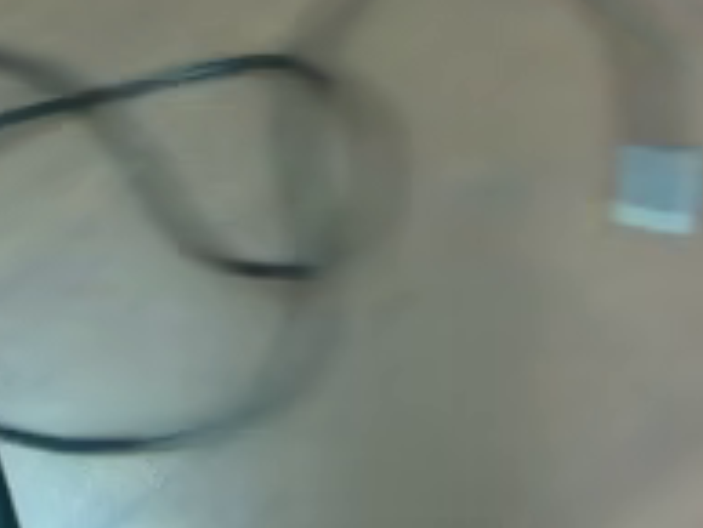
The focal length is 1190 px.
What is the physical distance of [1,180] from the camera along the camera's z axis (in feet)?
1.348

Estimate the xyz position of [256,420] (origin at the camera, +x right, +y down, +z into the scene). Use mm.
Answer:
(-33, 53, 403)

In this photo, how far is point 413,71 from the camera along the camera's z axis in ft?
1.445

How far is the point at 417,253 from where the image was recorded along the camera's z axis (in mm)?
424

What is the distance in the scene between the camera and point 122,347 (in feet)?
1.322

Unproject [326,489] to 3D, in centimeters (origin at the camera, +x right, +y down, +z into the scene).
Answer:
(-1.0, 7.5, 40.1)

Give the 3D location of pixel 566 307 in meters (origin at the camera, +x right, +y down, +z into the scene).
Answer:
(0.068, 0.015, 0.426)

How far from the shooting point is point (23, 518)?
1.262 feet

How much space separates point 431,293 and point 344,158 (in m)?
0.056

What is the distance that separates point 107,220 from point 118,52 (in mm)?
64

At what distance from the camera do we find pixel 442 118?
43.7 centimetres

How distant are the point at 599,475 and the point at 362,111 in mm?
145

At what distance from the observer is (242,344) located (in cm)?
40.9

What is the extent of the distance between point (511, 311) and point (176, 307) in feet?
0.369

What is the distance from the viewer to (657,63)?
0.452 m

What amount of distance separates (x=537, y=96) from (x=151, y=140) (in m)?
0.136

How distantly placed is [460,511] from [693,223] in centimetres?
12.7

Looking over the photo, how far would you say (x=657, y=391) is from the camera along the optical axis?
423 mm
